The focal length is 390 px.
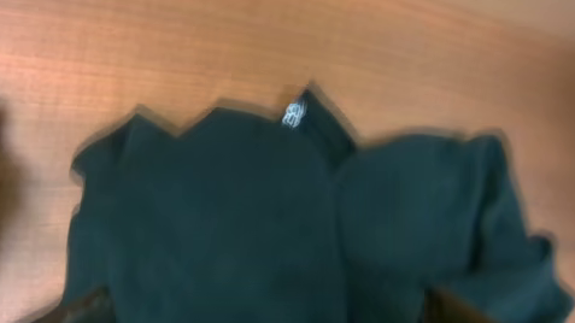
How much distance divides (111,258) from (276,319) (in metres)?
0.129

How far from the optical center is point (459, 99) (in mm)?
444

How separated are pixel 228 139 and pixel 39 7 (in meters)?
0.169

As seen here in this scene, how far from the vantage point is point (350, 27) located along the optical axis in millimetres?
403

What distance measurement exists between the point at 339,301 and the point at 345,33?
257 mm

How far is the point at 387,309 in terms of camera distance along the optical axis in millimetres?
336

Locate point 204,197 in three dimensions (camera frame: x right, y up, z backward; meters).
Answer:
(-0.063, -0.027, -0.293)

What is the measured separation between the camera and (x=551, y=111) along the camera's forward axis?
510 mm

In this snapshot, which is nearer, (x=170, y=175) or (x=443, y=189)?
(x=170, y=175)

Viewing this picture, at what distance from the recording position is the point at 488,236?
1.336 feet

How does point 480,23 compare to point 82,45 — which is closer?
point 82,45

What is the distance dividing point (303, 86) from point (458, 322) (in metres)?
0.300

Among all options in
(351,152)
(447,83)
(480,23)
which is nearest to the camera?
(351,152)

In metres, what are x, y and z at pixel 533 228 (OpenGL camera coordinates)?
(0.272, -0.074, -0.440)

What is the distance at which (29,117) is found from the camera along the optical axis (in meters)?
0.259

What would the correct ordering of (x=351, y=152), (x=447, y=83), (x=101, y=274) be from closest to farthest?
(x=101, y=274), (x=351, y=152), (x=447, y=83)

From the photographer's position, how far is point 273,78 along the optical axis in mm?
349

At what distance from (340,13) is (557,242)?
0.353 m

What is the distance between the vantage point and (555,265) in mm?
438

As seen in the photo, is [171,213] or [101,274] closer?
[101,274]

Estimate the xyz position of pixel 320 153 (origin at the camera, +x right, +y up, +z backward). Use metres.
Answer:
(0.028, 0.007, -0.348)

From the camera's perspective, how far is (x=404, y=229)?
366mm

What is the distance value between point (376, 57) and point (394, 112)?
0.201ft
